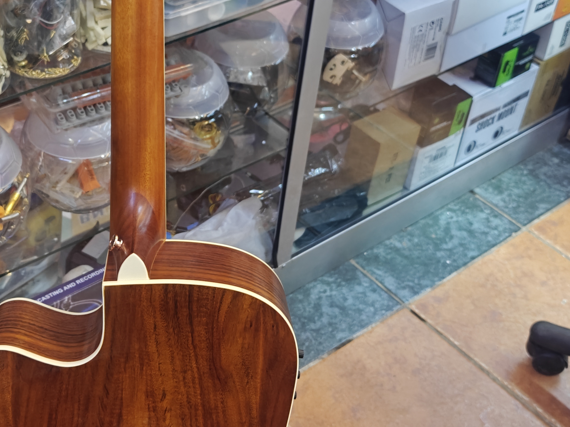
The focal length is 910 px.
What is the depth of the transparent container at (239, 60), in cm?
138.2
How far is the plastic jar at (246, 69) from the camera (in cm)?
138.2
